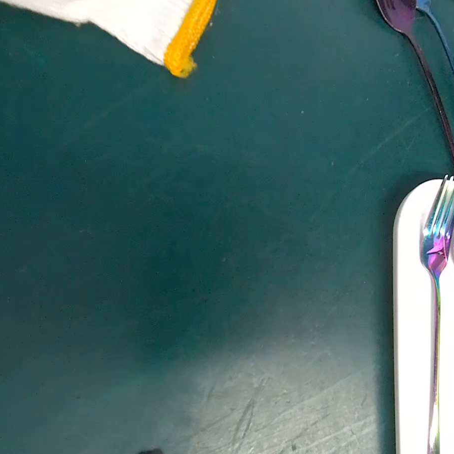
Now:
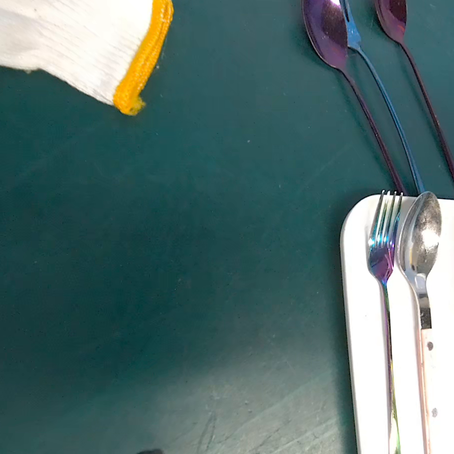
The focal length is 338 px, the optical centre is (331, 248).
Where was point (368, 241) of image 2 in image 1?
[423, 230]
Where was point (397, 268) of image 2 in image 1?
[451, 262]
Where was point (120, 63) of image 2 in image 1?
[173, 18]
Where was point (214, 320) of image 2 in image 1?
[257, 304]
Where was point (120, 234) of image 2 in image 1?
[165, 206]
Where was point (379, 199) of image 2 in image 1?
[440, 184]
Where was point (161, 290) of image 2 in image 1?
[205, 268]
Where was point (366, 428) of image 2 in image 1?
[407, 429]
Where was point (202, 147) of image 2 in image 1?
[253, 116]
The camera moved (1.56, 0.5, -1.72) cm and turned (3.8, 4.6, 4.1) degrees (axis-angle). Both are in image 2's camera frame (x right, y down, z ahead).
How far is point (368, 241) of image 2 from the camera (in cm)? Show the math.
Match in image 1: (423, 230)
Lens distortion: small
With the camera's turn undone = (423, 230) rotated by (-3.8, -4.6, -4.1) degrees = (394, 247)
Disparity in x = 394 - 368 = 26 px
Pixels from centre = 394 - 331 = 63 px
Depth = (focal length * move right - pixels from centre * move ahead) / disparity = (338 * 1.56 - 63 * (-1.72)) / 26 = (527.28 - (-108.36)) / 26 = 635.64 / 26 = 24.4 cm
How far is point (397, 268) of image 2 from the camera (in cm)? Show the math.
Match in image 1: (451, 262)
Lens distortion: small
With the camera's turn undone = (451, 262) rotated by (-3.8, -4.6, -4.1) degrees = (423, 276)
Disparity in x = 423 - 397 = 26 px
Pixels from centre = 423 - 331 = 92 px
Depth = (focal length * move right - pixels from centre * move ahead) / disparity = (338 * 1.56 - 92 * (-1.72)) / 26 = (527.28 - (-158.24)) / 26 = 685.52 / 26 = 26.4 cm
